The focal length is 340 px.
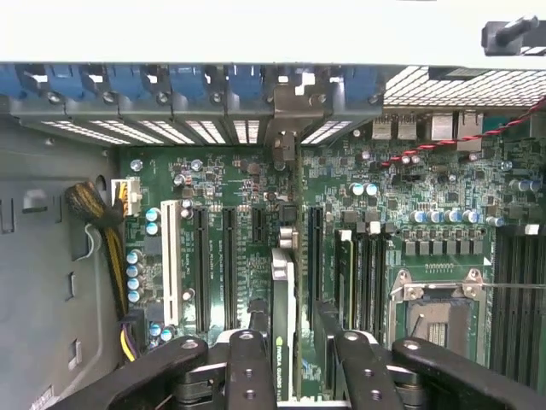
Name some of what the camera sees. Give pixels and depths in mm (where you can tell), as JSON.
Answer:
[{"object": "green motherboard", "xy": [426, 196], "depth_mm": 246}, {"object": "gpu", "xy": [284, 321]}, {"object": "processor socket", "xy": [439, 312], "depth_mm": 252}]

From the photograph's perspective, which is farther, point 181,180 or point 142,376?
point 181,180

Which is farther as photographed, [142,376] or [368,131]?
[368,131]

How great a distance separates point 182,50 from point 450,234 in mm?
233

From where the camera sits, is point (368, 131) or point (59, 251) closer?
point (59, 251)

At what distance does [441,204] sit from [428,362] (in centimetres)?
18.4

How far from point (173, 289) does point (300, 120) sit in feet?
0.493

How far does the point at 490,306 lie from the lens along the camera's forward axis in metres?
0.256

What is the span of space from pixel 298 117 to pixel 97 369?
19.5 centimetres

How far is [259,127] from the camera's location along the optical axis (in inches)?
6.42

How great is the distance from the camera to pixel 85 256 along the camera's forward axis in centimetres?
19.3

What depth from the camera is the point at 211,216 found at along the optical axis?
0.782 feet

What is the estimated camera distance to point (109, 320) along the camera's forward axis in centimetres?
22.6

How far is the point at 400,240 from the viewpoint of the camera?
9.74 inches

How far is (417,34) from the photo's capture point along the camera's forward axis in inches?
3.55

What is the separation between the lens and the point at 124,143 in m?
0.216

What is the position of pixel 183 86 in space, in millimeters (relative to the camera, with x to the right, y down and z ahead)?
(-31, -43, 117)

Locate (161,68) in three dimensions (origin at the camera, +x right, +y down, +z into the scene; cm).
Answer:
(-4.0, -5.1, 12.2)
